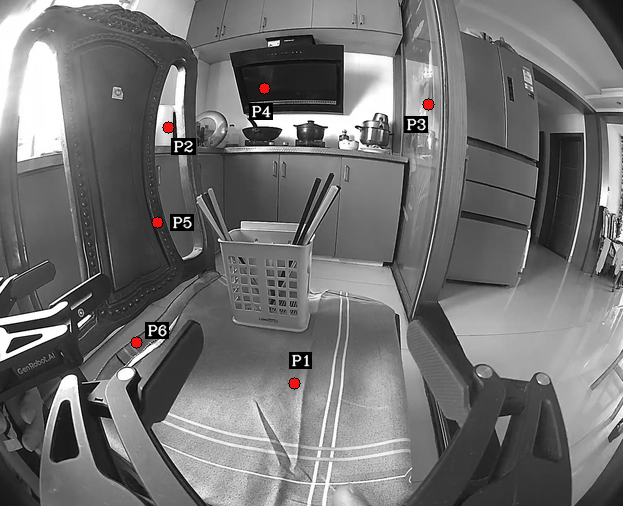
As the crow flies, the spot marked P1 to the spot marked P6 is twenty-seven centimetres.
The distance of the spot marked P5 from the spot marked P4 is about one hundred eighty-nine centimetres.
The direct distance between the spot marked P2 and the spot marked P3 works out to one hundred forty-two centimetres.
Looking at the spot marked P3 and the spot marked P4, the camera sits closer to the spot marked P3.
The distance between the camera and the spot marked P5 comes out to thirty-four centimetres.
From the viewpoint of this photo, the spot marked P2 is one hundred six centimetres away.
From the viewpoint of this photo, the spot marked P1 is twenty-nine centimetres away.
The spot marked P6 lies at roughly thirty-two centimetres from the camera.
